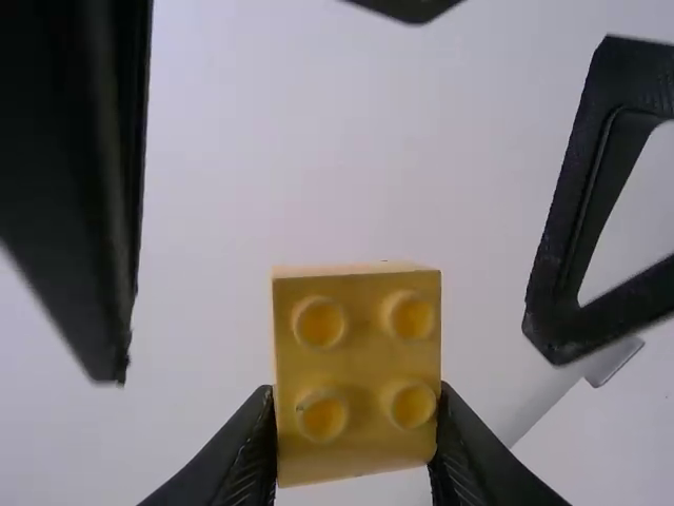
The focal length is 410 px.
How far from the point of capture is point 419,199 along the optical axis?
434mm

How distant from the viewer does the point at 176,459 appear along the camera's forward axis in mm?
529

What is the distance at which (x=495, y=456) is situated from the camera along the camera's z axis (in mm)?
61

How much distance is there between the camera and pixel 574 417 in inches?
15.99

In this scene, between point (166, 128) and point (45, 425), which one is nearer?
point (166, 128)

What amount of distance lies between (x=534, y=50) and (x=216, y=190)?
35.0 cm

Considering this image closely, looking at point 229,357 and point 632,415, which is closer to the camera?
point 632,415

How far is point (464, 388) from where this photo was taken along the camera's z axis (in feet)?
1.56

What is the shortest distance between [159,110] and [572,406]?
52.5cm

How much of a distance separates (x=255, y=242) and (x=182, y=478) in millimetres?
411

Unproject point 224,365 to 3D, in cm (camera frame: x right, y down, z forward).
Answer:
(-14.7, 13.1, 49.7)

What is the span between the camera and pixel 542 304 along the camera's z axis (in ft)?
0.34

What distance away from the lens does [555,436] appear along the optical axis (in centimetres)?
41.1

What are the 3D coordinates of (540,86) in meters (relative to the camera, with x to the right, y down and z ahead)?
(0.190, -0.166, 0.399)

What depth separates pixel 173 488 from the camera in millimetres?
54

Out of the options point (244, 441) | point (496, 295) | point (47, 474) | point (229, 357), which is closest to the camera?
point (244, 441)

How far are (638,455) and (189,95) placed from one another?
0.52 meters

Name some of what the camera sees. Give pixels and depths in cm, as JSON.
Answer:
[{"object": "yellow block", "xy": [358, 369], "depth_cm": 7.4}]
